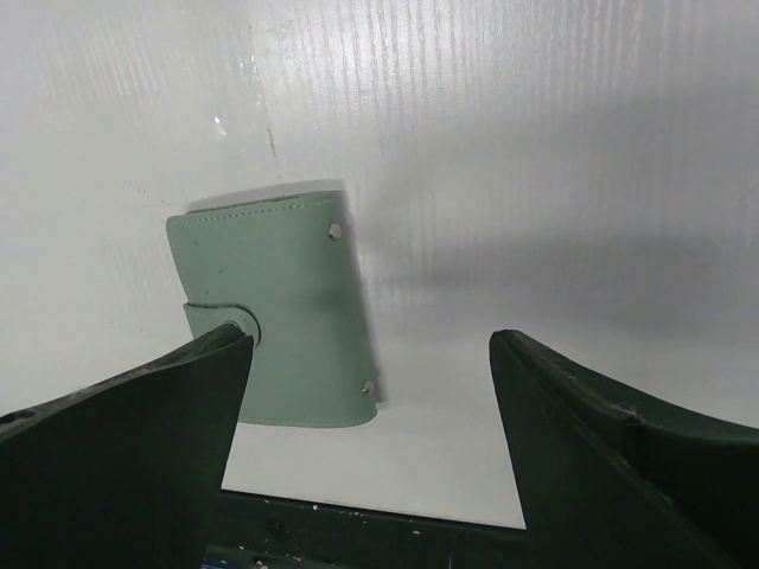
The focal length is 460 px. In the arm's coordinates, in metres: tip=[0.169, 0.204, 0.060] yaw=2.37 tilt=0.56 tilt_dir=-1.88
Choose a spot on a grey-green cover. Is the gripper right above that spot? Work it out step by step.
Grey-green cover: at (267, 266)
Spot straight below the gripper: (407, 287)
Error right in the picture: about -0.055 m
Error up in the picture: about 0.009 m
Picture right, in the arm's axes = (cos(yaw), sin(yaw)) = (cos(2.37), sin(2.37)) = (-0.717, 0.697)
Picture up, in the arm's axes = (-sin(yaw), cos(yaw)) = (-0.697, -0.717)
Move = error right * picture right + error up * picture up = -0.055 * (-0.717, 0.697) + 0.009 * (-0.697, -0.717) = (0.033, -0.045) m
Target = tip + move = (0.169, 0.204) + (0.033, -0.045) = (0.202, 0.159) m
Distance to move = sqrt(0.033^2 + (-0.045)^2) = 0.056 m
Lined up (within 0.02 m)? 0.056 >= 0.02, so no
